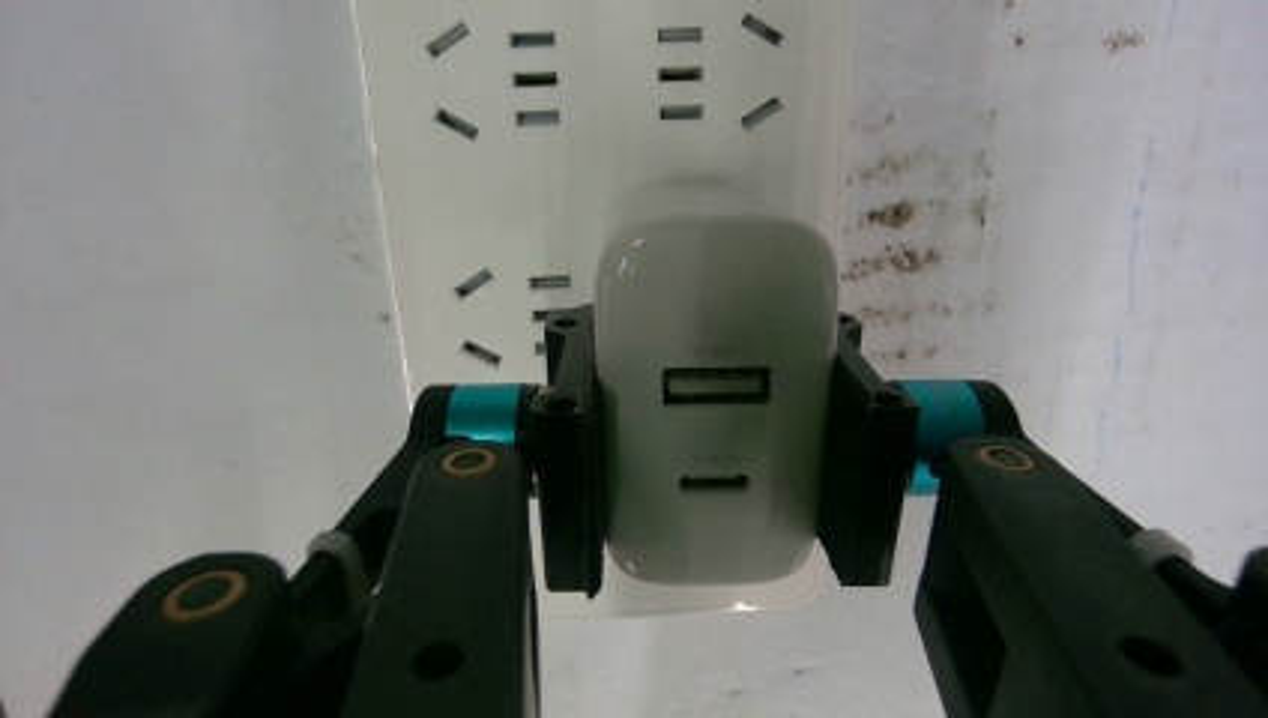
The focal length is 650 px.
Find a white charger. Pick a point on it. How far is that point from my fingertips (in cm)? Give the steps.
Where the fingertips would meet: pixel (684, 396), depth: about 11.2 cm
White charger: pixel (716, 291), depth: about 8.7 cm
Forward = object depth - fingertip depth = 8.7 - 11.2 = -2.5 cm
Right of the fingertips: about 0.2 cm
Down from the fingertips: about -1.5 cm
Total distance = sqrt(forward^2 + right^2 + down^2) = sqrt((-2.5)^2 + 0.2^2 + (-1.5)^2) = 2.9 cm
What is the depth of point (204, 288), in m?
0.149
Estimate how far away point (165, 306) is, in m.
0.150
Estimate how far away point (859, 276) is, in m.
0.154
